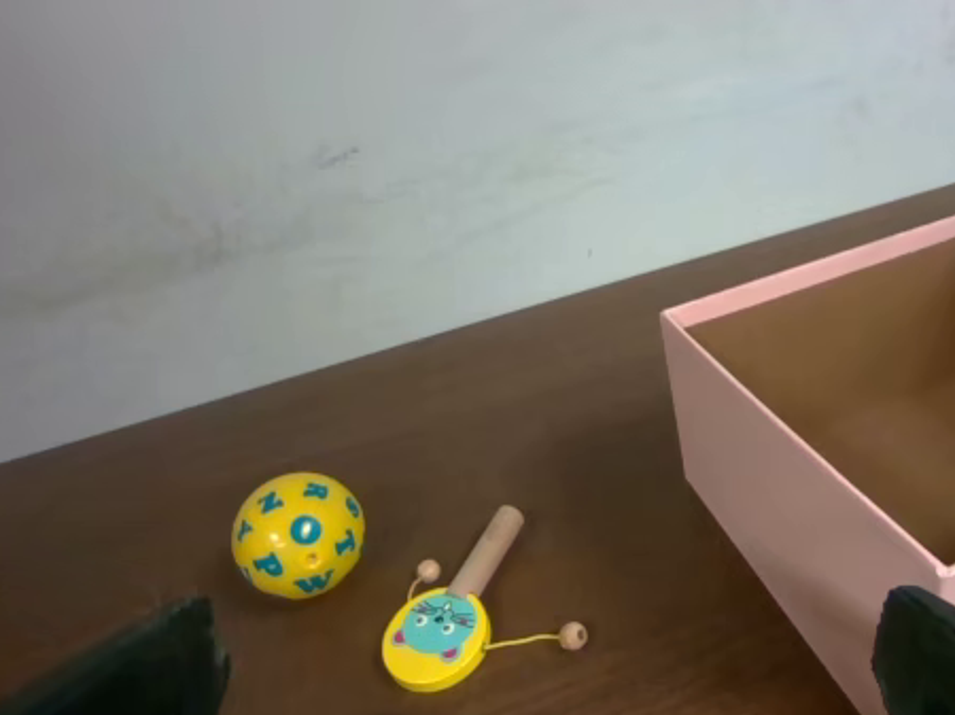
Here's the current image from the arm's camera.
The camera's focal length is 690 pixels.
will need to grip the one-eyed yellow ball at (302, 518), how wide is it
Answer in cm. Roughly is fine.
6
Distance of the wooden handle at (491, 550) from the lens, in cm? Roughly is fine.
35
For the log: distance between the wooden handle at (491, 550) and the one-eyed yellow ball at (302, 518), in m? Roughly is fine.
0.09
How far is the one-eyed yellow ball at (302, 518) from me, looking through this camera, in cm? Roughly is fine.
33
